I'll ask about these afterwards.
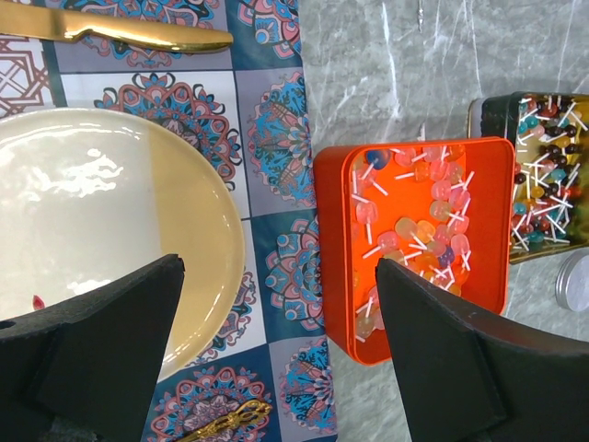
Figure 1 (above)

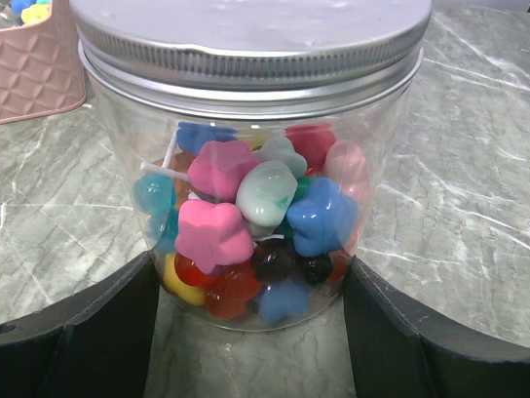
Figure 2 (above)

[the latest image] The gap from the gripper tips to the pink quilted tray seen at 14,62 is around 0.173 m.
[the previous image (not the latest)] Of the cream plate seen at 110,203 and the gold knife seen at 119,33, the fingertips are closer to the cream plate.
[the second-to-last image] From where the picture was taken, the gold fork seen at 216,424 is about 0.316 m away.
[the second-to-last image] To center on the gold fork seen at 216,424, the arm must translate left.
